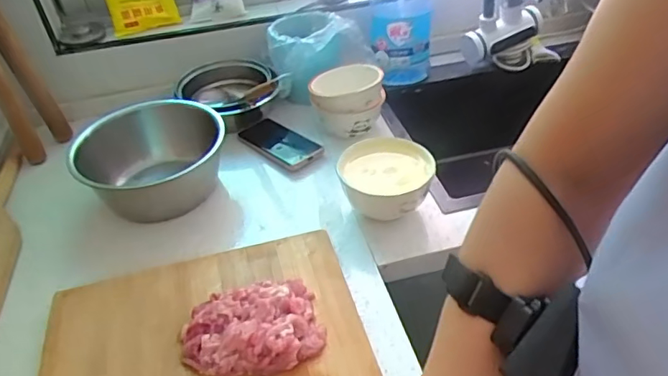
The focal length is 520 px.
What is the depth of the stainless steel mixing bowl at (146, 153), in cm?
80.1
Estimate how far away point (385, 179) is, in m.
0.731
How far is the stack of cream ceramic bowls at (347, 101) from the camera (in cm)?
92.3
